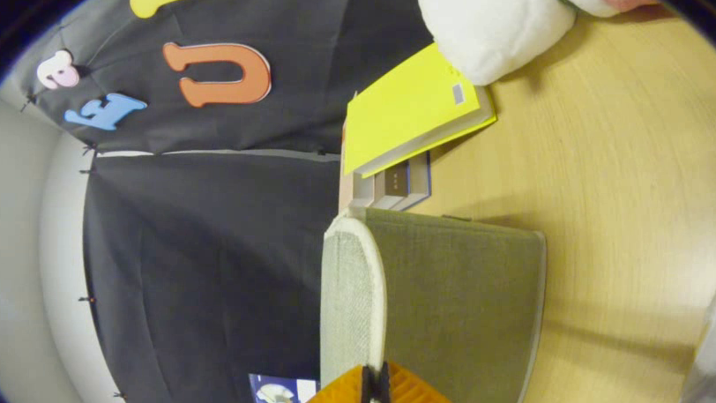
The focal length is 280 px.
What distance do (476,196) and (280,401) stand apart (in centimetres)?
111.6

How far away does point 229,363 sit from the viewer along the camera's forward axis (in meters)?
0.879

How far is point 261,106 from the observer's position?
768 millimetres

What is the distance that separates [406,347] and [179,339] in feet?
3.871

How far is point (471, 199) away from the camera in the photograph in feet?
1.121

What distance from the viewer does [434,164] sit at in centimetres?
44.8

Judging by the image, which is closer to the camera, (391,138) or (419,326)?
(419,326)

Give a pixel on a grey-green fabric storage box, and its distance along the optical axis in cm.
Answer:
[457, 313], 16.3 cm

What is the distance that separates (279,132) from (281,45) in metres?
0.426

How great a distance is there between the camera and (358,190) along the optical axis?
465mm

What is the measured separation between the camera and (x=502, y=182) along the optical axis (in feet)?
0.944

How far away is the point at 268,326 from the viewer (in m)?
0.928

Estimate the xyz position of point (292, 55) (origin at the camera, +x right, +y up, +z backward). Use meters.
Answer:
(-0.153, 0.394, -0.556)

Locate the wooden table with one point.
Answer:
(641, 173)

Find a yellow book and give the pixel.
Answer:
(411, 106)

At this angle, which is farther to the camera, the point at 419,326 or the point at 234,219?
the point at 234,219

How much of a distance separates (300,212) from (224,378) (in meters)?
0.870

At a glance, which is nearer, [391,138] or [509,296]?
[509,296]

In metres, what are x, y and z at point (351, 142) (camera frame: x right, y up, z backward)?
(-0.012, 0.117, -0.477)

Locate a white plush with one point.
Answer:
(492, 13)

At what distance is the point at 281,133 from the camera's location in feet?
3.012
